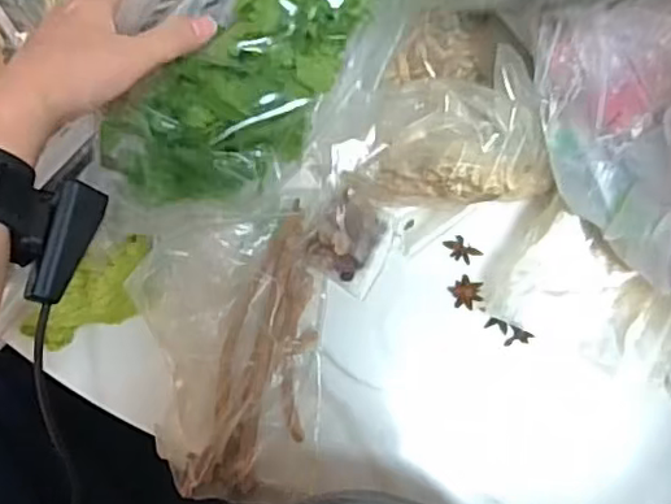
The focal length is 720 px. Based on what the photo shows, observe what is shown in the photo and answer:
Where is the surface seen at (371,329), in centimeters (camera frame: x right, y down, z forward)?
(2.6, 6.2, 56.2)

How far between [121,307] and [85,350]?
61mm

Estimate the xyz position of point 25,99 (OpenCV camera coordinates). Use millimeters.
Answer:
(-160, -78, 365)

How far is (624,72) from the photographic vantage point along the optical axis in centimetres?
46.3

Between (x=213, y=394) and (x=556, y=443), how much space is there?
0.258m

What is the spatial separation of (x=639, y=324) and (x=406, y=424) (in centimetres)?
17.5

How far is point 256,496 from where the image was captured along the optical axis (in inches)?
20.57

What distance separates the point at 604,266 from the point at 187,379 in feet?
0.961

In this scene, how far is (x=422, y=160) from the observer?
54.1 centimetres

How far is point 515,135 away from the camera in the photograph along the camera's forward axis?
1.696 ft

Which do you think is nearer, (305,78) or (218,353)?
(305,78)

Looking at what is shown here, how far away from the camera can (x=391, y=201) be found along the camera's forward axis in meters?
0.551

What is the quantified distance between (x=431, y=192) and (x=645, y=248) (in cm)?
15.2

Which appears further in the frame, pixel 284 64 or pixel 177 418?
pixel 177 418

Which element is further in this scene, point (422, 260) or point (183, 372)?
point (422, 260)

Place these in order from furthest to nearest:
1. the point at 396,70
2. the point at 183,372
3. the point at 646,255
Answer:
the point at 396,70 → the point at 183,372 → the point at 646,255

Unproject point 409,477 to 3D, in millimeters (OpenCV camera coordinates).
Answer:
(55, 175, 550)

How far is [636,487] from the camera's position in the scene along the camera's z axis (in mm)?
535

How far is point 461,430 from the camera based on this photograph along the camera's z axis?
0.556m

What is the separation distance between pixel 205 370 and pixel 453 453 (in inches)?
7.87

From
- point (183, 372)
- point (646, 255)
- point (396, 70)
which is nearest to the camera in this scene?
point (646, 255)

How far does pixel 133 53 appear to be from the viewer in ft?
1.336

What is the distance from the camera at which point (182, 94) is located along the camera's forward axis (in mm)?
439
